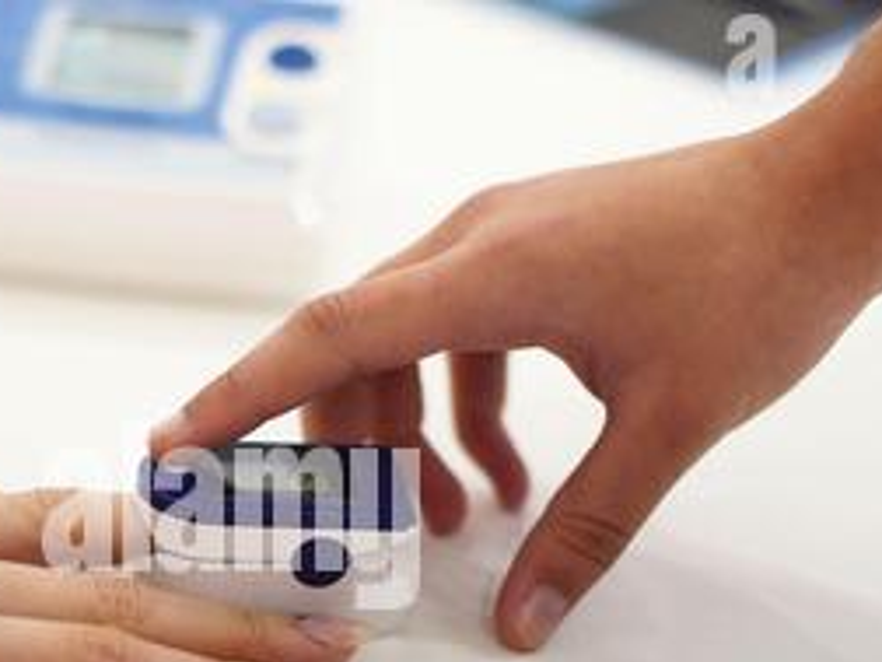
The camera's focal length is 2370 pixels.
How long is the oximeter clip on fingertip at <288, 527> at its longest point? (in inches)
Around 2.2 inches long.
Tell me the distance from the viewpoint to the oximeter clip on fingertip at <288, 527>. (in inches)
The camera is 18.2 inches from the oximeter clip on fingertip at <288, 527>.
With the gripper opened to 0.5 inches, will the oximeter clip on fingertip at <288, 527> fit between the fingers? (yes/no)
no
